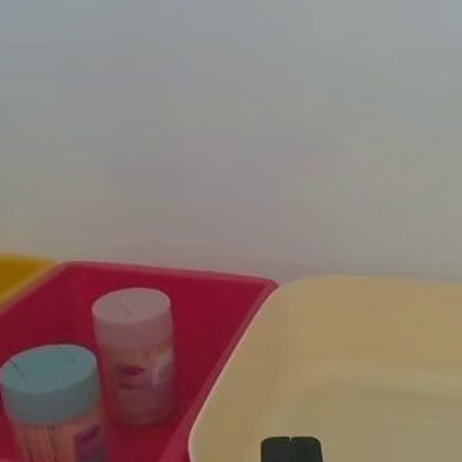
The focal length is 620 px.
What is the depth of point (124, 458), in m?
0.381
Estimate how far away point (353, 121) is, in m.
0.463
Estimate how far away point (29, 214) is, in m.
0.553
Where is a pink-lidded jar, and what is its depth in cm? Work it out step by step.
Position in the image: (132, 320)
Edge pixels: (129, 288), (144, 425)
Size in pixels = sqrt((144 - 129)**2 + (425 - 288)**2) = 138 px
Physical size ~ 8.9 cm
Depth = focal length * physical size / size in pixels = 620 * 8.9 / 138 = 40.0 cm
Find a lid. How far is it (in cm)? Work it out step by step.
Position in the image: (48, 380)
Edge pixels: (1, 388), (97, 380)
Size in pixels = sqrt((97 - 1)**2 + (388 - 380)**2) = 96 px
Physical size ~ 4.6 cm
Depth = focal length * physical size / size in pixels = 620 * 4.6 / 96 = 29.7 cm
